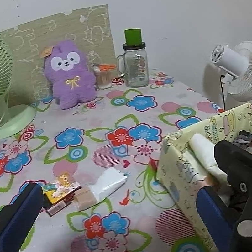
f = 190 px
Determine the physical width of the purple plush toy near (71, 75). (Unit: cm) roughly 12.9 centimetres
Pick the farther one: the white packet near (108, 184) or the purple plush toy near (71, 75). the purple plush toy
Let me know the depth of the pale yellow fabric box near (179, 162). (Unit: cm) roughly 21.9 centimetres
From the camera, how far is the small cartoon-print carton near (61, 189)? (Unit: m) roughly 0.301 metres
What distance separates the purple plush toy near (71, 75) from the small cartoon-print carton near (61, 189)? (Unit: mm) roughly 360 millimetres
